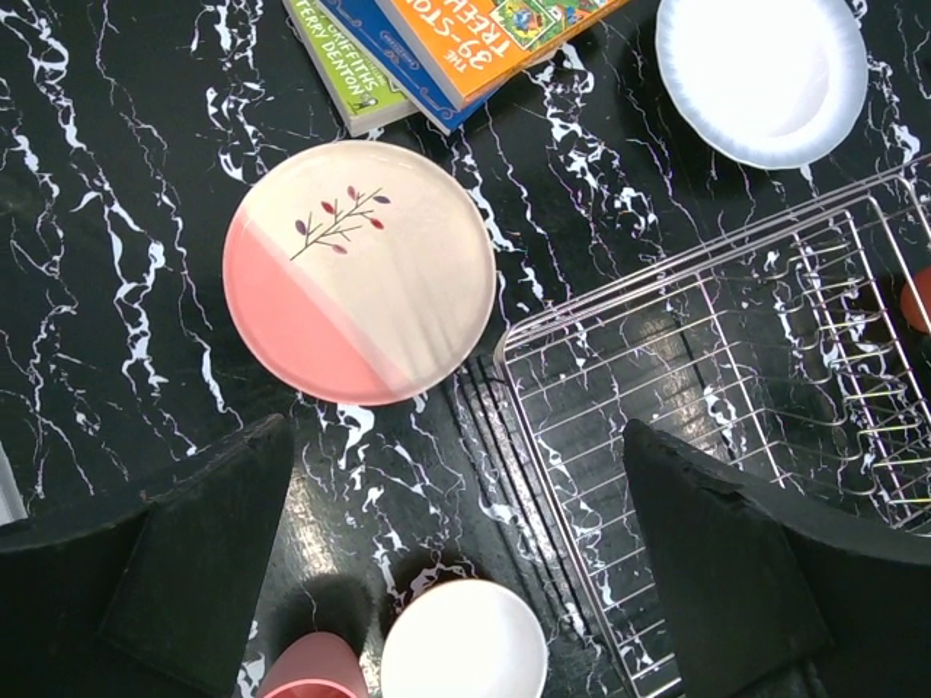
Along the approach direction, how far must the gripper still advance to reach the pink-and-cream plate @ <360, 258> in mm? A rough figure will do.

266 millimeters

teleop check: sideways distance from claw to the pink-and-cream plate @ <360, 258> in mm? A rough figure will do.

85 millimeters left

How far do I need to slide sideways to line up with the pink cup @ <317, 668> in mm? A rough figure will do.

89 millimeters left

Estimate the camera's range to the pink cup @ <317, 668>. (Unit: mm) A rough figure will do.

341 millimeters

